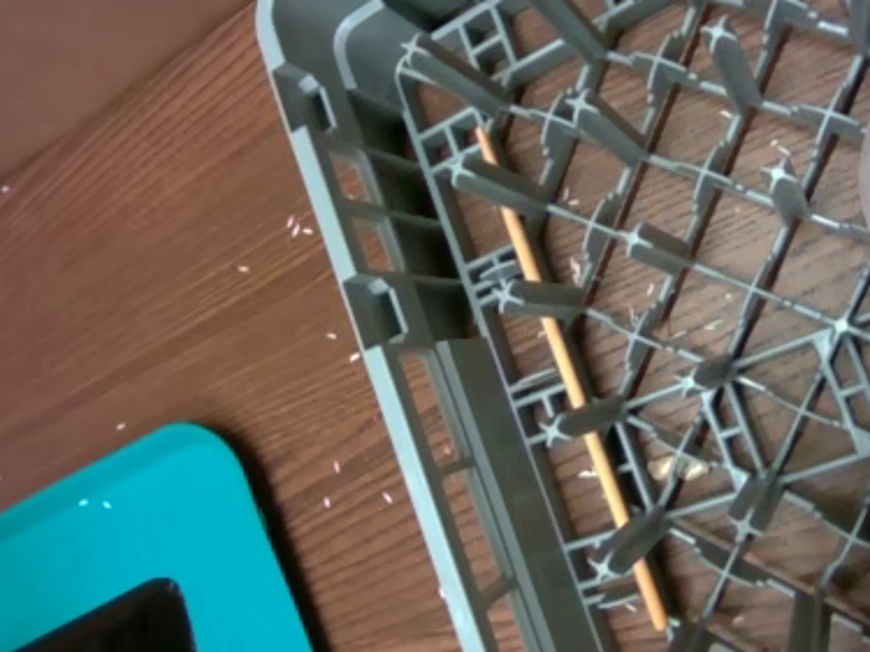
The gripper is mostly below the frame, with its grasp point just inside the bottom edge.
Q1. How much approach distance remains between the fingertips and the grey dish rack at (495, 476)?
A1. About 20.2 cm, forward only.

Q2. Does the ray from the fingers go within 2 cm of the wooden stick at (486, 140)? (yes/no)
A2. No.

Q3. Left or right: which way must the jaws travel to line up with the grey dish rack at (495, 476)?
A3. I'd say left.

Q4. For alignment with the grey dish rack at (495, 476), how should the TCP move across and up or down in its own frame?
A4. It's 2.4 cm to the left and 11.5 cm down.

